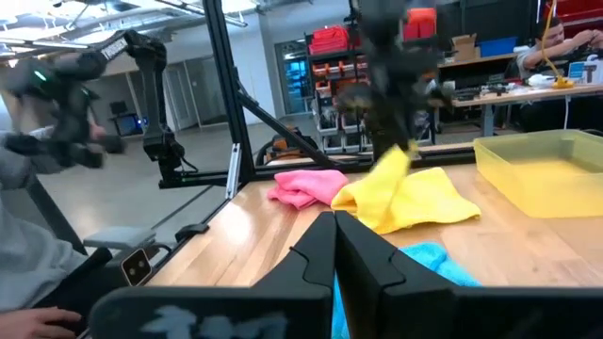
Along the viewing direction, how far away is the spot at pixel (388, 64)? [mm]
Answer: About 436mm
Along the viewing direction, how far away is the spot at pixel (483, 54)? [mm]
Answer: About 3343mm
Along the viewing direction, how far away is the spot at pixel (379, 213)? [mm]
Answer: About 467mm
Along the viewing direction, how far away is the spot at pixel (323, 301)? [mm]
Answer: About 35mm
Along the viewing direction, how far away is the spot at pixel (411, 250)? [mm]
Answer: About 357mm
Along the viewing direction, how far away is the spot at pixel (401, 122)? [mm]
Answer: About 438mm
